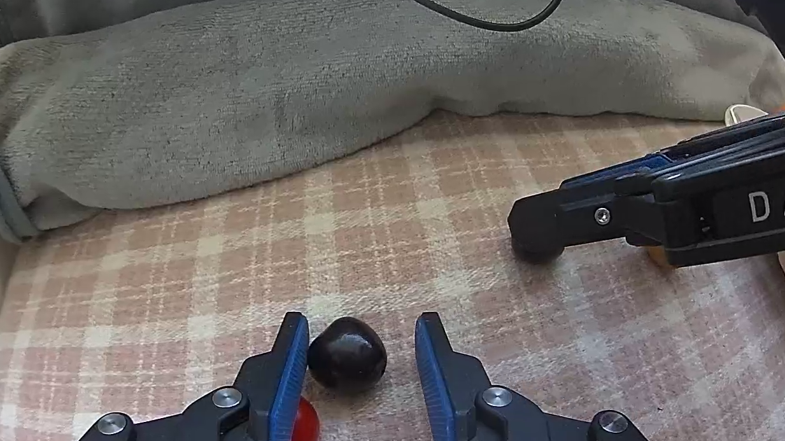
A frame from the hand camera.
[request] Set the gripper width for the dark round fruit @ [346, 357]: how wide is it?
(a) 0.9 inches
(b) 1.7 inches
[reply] (a) 0.9 inches
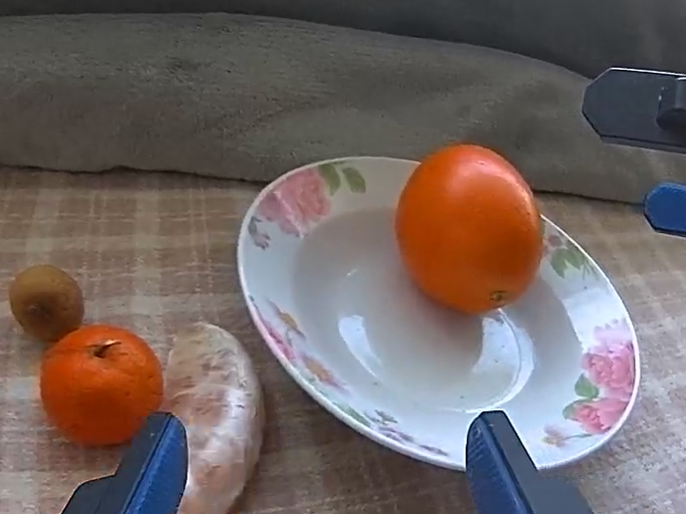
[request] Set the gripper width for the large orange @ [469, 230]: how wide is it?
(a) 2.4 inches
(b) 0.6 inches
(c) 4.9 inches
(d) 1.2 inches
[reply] (a) 2.4 inches
